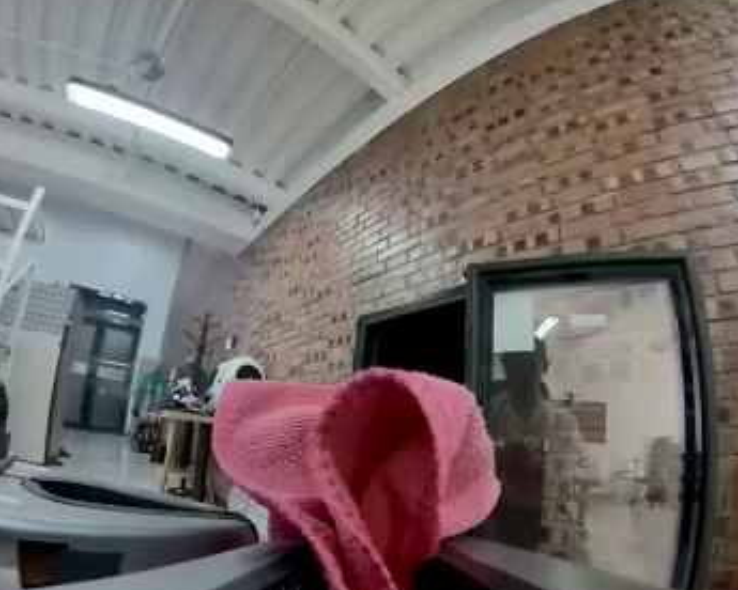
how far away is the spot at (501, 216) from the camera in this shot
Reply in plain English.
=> The image puts the spot at (501, 216) at a depth of 109.4cm.
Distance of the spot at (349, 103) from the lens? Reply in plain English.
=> Measured from the camera, the spot at (349, 103) is 223.6cm away.
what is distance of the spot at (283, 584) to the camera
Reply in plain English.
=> The spot at (283, 584) sits 5.6cm from the camera.
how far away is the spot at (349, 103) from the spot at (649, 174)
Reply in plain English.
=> The spot at (649, 174) and the spot at (349, 103) sit about 199.2cm from each other.
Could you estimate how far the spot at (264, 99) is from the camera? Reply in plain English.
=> From the viewpoint of this photo, the spot at (264, 99) is 223.0cm away.
